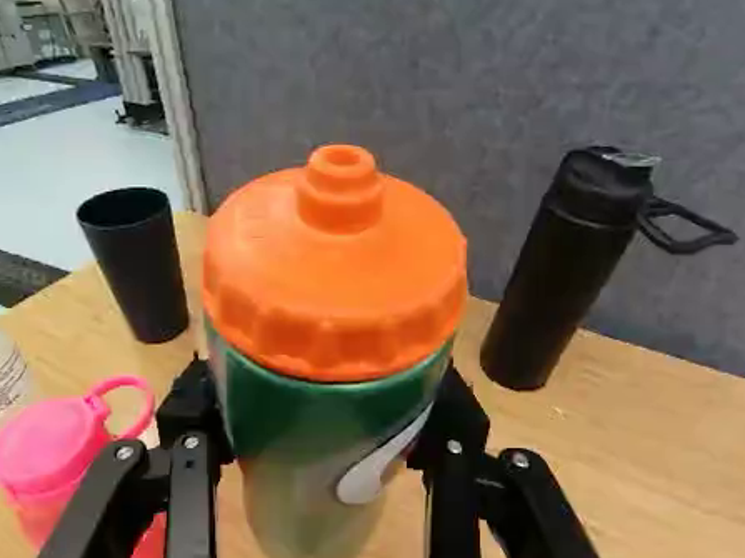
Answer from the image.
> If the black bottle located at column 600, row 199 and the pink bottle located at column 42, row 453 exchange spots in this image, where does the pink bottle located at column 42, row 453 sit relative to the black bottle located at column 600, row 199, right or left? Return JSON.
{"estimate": "right"}
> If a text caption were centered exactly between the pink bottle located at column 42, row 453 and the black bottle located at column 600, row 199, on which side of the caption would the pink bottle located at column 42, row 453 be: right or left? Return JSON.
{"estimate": "left"}
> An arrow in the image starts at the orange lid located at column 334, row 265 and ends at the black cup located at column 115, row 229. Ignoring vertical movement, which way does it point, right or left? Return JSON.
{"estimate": "left"}
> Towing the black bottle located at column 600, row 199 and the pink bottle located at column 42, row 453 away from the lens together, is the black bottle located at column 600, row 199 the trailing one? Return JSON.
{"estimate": "no"}
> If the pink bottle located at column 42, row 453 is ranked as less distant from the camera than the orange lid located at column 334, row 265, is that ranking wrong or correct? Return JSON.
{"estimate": "wrong"}
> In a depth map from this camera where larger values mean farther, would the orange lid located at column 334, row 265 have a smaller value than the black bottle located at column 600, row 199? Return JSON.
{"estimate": "yes"}
